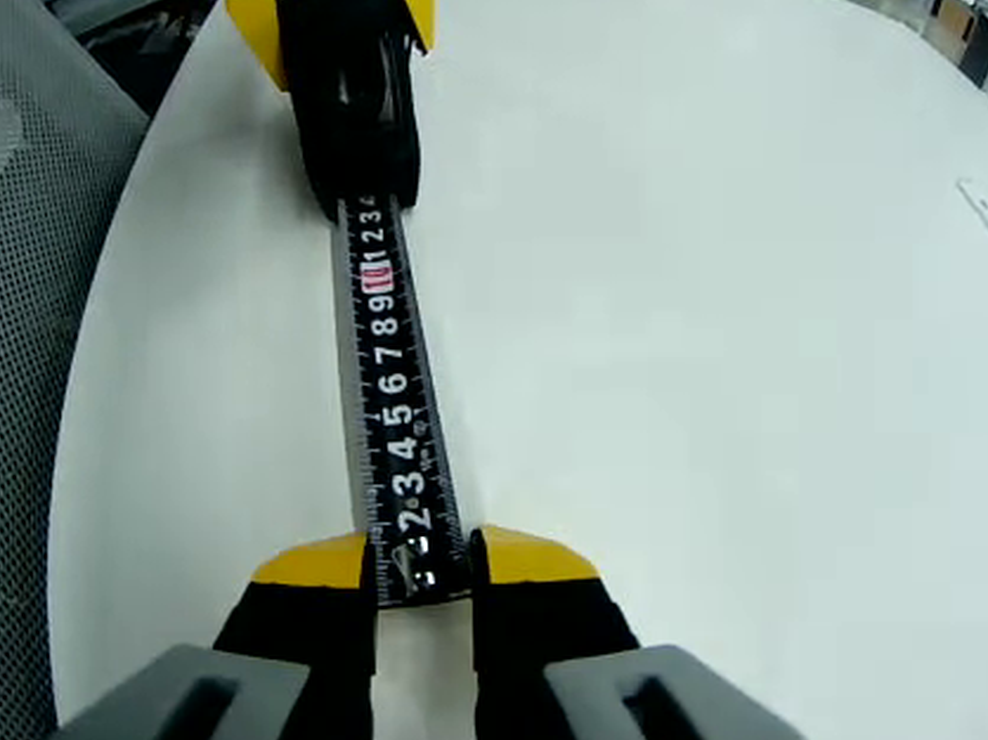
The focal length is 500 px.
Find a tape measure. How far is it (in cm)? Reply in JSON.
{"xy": [417, 535], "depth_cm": 11.6}
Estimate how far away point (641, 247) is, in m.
0.19
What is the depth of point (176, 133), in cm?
25.5
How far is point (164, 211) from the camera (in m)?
0.21
